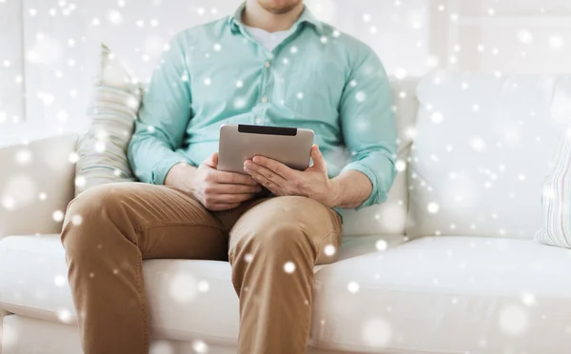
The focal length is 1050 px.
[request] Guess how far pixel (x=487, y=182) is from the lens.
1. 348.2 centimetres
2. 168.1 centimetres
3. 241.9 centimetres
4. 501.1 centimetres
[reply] 3. 241.9 centimetres
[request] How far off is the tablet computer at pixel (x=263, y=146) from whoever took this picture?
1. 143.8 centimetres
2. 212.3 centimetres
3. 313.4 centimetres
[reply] 2. 212.3 centimetres
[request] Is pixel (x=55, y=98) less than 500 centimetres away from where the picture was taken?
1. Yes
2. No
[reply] 1. Yes
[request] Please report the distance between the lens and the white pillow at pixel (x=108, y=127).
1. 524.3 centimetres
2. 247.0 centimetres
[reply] 2. 247.0 centimetres
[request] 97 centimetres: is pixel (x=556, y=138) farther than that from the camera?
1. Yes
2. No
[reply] 1. Yes
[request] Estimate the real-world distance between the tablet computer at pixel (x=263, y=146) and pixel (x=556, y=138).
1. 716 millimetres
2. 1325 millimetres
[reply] 1. 716 millimetres
